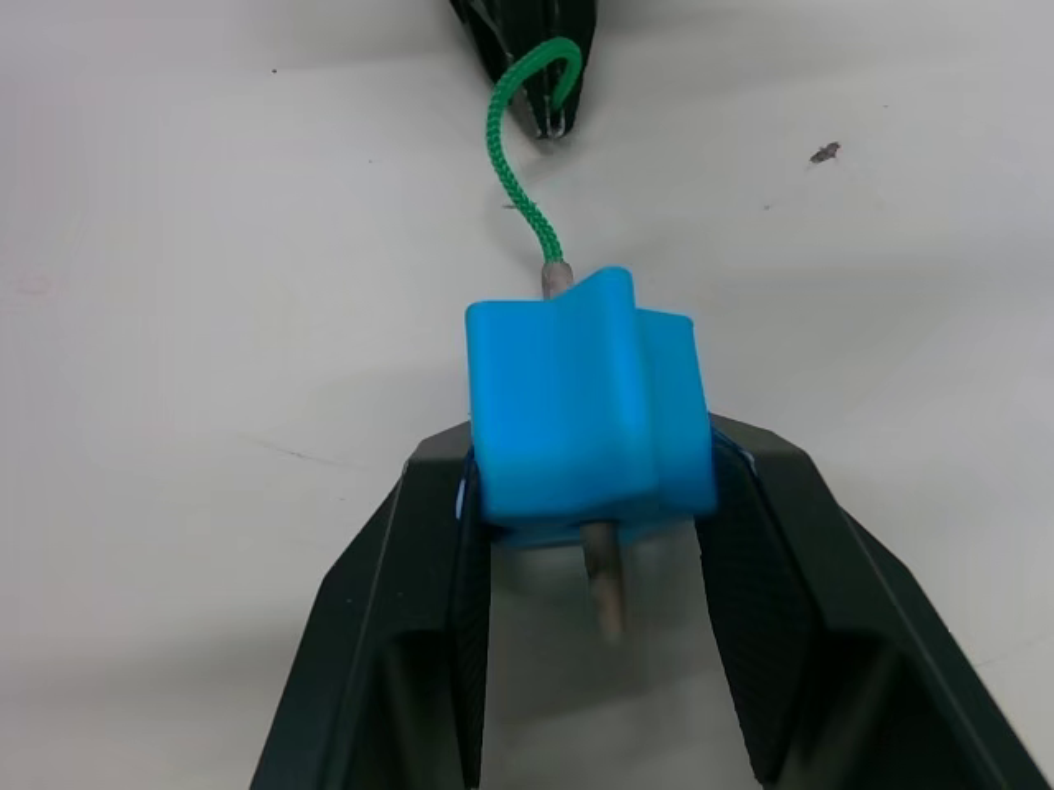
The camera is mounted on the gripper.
- camera-to-blue block distance: 75 mm
- the blue block est. width: 29 mm
